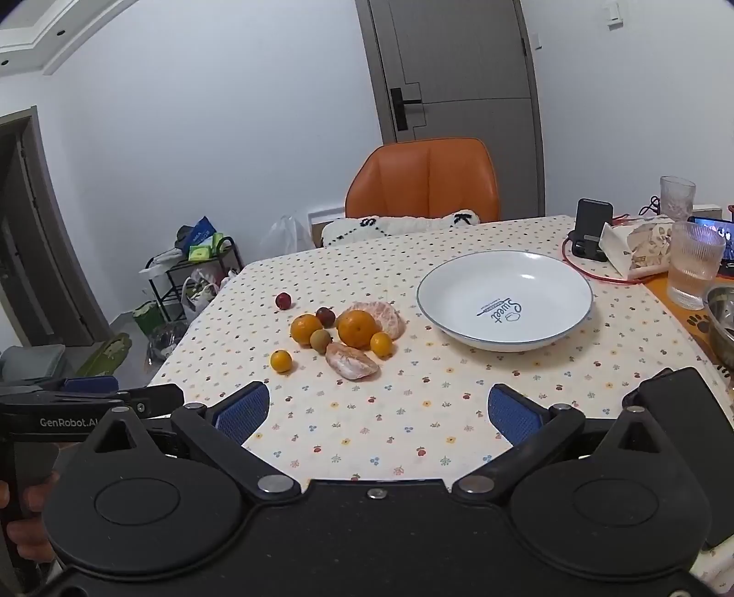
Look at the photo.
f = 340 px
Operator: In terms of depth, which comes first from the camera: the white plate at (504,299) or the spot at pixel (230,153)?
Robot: The white plate at (504,299)
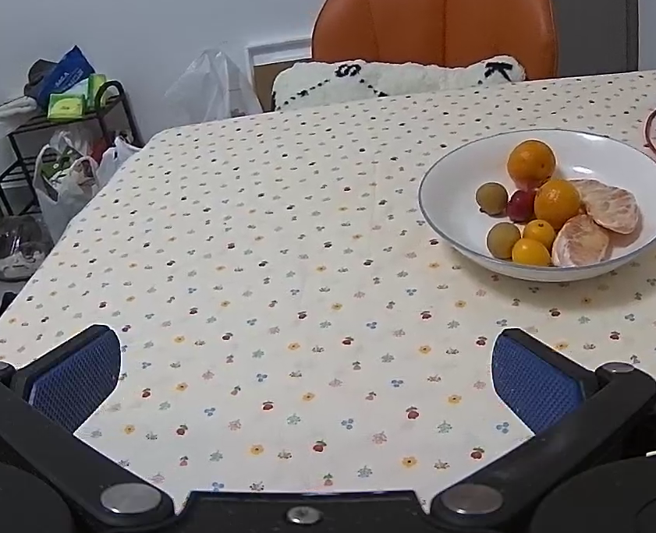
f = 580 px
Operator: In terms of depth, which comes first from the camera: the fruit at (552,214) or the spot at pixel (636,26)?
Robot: The fruit at (552,214)
